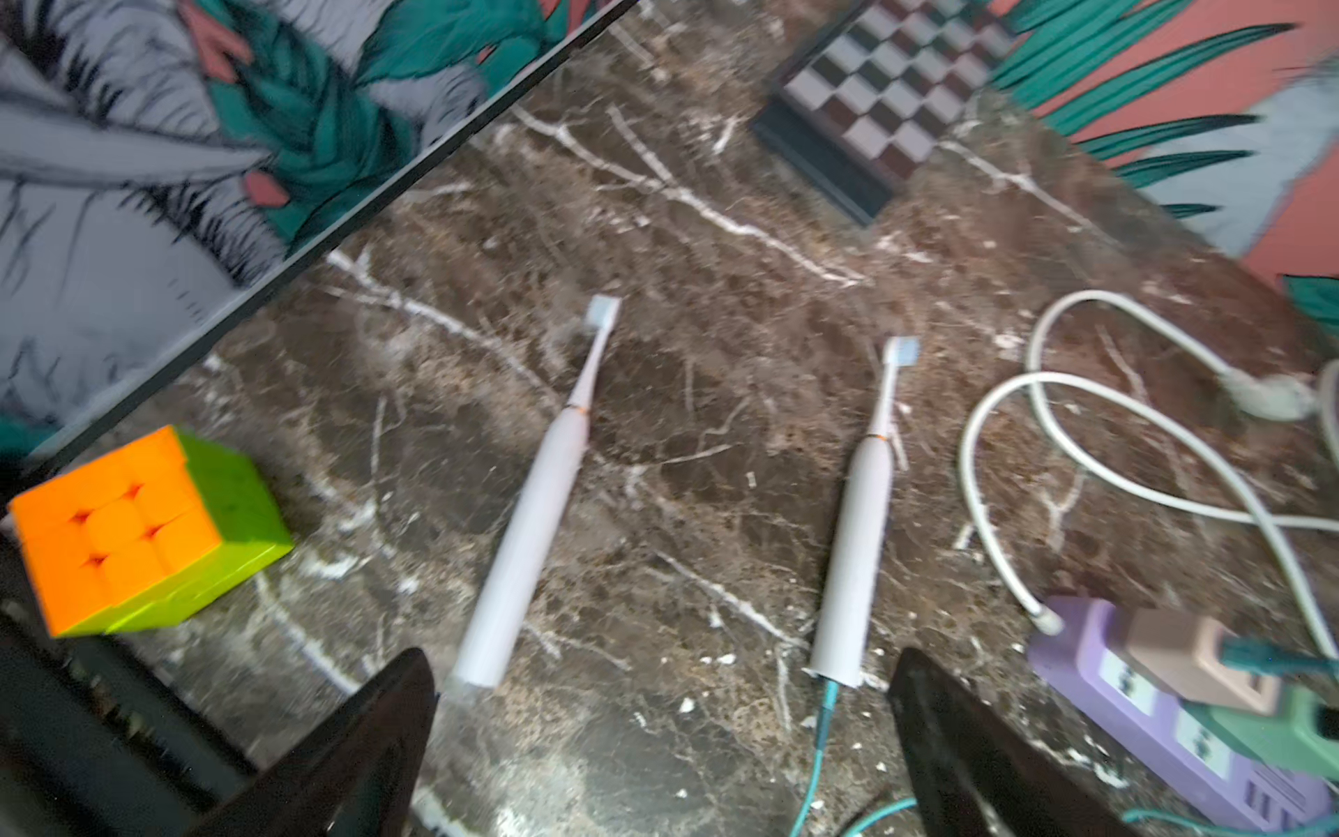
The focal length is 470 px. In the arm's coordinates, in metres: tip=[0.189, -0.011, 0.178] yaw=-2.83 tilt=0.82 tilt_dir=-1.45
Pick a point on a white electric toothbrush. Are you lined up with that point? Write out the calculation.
White electric toothbrush: pixel (855, 552)
Where the gripper would land if lowered straight down: (595, 614)
Gap right in the image ≈ 0.143 m
Gap up in the image ≈ 0.031 m
Image right, in the arm's axes = (cos(yaw), sin(yaw)) = (cos(-2.83), sin(-2.83)) = (-0.952, -0.307)
Image up, in the arm's axes = (-sin(yaw), cos(yaw)) = (0.307, -0.952)
Move = gap right * image right + gap up * image up = 0.143 * (-0.952, -0.307) + 0.031 * (0.307, -0.952) = (-0.127, -0.073) m
Target = tip + move = (0.189, -0.011) + (-0.127, -0.073) = (0.062, -0.084) m
Length of the move = sqrt((-0.127)^2 + (-0.073)^2) = 0.146 m
Lined up (within 0.02 m)? 0.146 >= 0.02, so no
